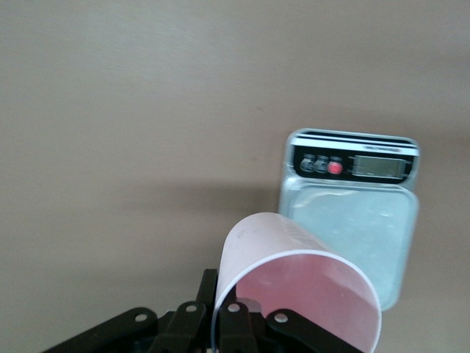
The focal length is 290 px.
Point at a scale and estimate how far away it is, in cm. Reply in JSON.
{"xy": [348, 182], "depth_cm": 29.7}
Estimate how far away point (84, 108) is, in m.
0.281
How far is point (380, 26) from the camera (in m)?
0.290
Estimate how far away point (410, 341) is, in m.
0.386
